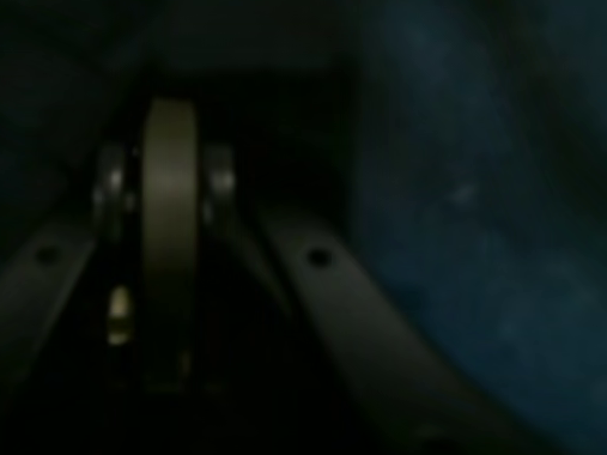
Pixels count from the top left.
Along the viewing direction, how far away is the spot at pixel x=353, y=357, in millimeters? Depth: 70 millimeters.
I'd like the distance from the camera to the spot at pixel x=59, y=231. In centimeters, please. Somewhere near 8.5 centimeters.
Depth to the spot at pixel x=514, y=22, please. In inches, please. Estimated at 5.1 inches.
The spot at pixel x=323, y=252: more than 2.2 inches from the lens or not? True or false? True.
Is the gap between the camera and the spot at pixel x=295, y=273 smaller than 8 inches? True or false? True.
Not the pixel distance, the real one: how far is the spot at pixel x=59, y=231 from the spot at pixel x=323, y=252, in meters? Straight line: 0.036 meters.
